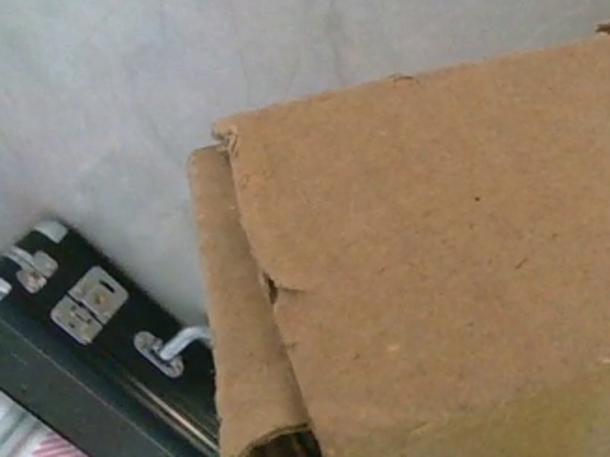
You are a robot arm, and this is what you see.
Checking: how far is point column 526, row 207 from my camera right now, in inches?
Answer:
About 3.3in.
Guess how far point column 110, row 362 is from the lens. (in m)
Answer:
About 0.444m.
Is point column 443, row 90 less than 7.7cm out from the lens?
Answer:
Nope.
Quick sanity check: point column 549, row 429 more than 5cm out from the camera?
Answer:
Yep.
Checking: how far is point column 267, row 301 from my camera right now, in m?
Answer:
About 0.081m.
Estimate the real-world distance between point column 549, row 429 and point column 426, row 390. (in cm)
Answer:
About 1.6cm.
